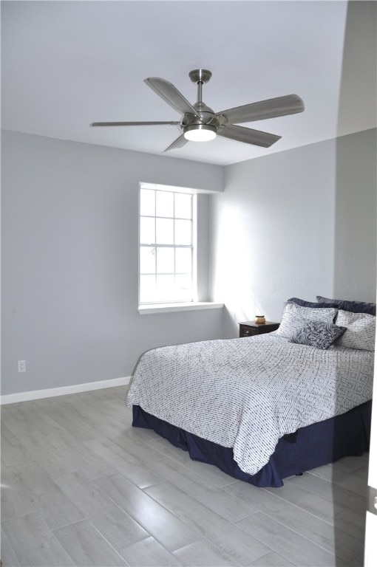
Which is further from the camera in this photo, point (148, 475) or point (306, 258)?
point (306, 258)

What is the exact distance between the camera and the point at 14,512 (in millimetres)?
2541

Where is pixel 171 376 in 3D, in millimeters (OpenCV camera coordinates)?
(-130, 723, 3508)

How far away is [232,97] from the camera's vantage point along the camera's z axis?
3537 mm

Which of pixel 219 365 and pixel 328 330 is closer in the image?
pixel 219 365

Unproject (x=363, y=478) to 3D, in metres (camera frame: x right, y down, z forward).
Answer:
(1.16, 1.29, 2.98)

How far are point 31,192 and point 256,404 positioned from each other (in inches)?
126

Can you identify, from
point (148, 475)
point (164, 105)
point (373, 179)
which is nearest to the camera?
point (148, 475)

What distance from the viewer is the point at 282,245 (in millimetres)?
5273

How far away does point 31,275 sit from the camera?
4609 millimetres

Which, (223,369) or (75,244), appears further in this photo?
(75,244)

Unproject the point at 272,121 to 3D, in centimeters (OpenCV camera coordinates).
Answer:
(76, -147, 409)

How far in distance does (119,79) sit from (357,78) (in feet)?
5.46

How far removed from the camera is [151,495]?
2754mm

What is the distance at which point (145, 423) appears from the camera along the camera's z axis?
3826 mm

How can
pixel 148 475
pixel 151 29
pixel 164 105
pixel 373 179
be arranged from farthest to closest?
pixel 373 179
pixel 164 105
pixel 148 475
pixel 151 29

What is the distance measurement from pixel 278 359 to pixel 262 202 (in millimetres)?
2523

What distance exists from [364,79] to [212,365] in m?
2.30

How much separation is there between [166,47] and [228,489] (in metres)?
2.74

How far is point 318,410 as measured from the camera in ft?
9.93

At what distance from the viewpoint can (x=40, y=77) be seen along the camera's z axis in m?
3.19

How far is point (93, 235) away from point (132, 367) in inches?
63.8

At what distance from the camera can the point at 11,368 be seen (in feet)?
14.8
